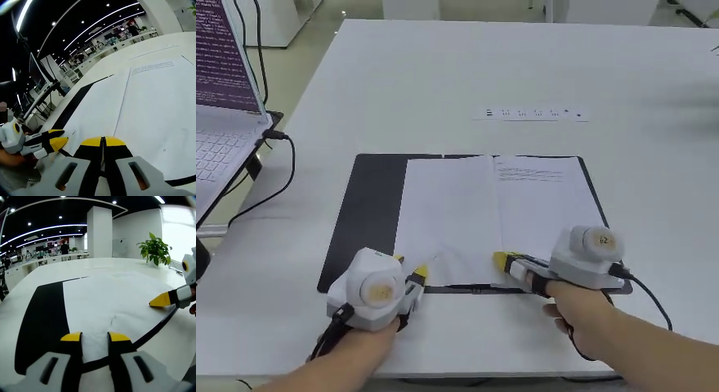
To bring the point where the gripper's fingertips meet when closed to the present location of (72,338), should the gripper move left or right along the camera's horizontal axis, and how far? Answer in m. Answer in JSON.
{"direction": "left", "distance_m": 0.027}

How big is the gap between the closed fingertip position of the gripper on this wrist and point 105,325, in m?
0.02

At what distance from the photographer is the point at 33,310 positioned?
0.531 feet

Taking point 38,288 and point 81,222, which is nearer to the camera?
point 38,288

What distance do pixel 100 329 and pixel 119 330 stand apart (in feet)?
0.10

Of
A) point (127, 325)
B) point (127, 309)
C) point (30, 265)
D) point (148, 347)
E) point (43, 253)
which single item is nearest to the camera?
point (148, 347)

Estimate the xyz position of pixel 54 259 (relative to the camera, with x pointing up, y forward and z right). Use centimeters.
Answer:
(90.9, 191.7, -114.6)

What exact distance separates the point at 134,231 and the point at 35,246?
6.96m

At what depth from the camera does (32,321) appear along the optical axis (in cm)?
13.4

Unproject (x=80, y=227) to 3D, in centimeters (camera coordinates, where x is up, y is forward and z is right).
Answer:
(485.7, 481.3, -125.4)

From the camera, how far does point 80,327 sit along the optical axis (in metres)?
0.13

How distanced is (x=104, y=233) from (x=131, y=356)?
10.411 ft

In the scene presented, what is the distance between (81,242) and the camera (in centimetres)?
612.1

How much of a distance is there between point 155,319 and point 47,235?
24.137 feet

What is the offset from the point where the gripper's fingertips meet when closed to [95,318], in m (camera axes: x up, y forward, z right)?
(0.014, 0.033, -0.004)

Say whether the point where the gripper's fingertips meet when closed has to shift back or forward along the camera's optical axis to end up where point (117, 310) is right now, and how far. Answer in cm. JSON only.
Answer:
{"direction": "forward", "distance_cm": 4.7}

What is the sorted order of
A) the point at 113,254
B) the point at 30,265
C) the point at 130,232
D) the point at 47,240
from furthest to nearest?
the point at 47,240, the point at 113,254, the point at 130,232, the point at 30,265

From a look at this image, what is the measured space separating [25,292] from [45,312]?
0.628ft

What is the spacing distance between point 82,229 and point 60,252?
315.6 cm

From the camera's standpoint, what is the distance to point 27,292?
0.25 meters

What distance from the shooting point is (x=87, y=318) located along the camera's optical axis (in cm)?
15.0

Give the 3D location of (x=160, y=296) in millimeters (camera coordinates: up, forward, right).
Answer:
(-5, 139, 125)

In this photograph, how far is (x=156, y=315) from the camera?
14.0 centimetres

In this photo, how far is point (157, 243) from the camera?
24.27 inches

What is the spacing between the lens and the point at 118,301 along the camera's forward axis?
7.48 inches

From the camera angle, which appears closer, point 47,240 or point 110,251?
point 110,251

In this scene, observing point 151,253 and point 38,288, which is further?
point 151,253
